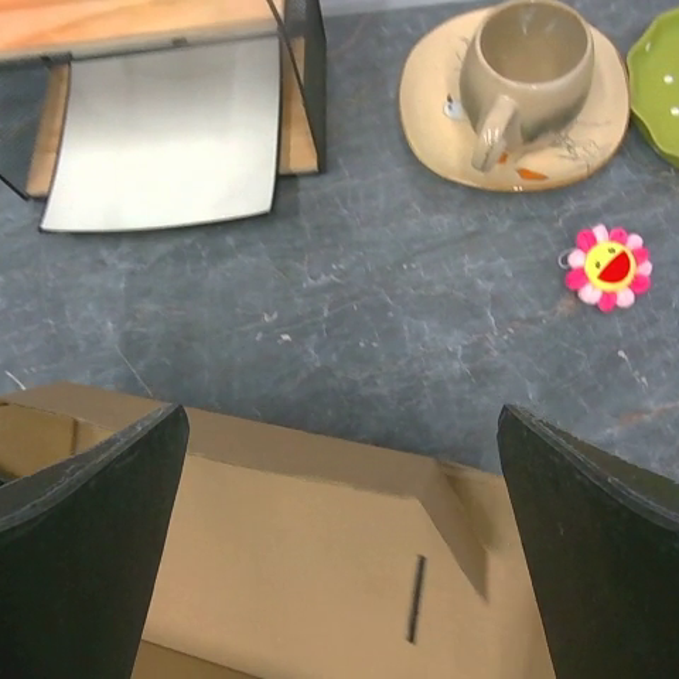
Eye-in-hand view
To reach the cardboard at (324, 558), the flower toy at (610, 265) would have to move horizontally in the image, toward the left.
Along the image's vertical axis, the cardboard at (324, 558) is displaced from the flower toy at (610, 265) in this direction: down.
